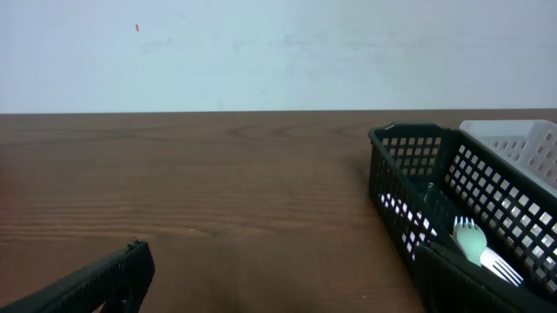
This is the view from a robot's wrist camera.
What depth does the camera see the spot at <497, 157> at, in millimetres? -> It's 301mm away.
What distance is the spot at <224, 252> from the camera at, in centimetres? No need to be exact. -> The spot at <224, 252> sits about 30cm away.
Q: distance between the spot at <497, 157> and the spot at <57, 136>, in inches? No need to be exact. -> About 26in, straight-line.
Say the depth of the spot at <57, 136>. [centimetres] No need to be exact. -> That's 49cm.
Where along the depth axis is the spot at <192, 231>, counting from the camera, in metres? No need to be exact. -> Approximately 0.32m.
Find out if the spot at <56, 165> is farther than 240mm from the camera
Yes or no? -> yes
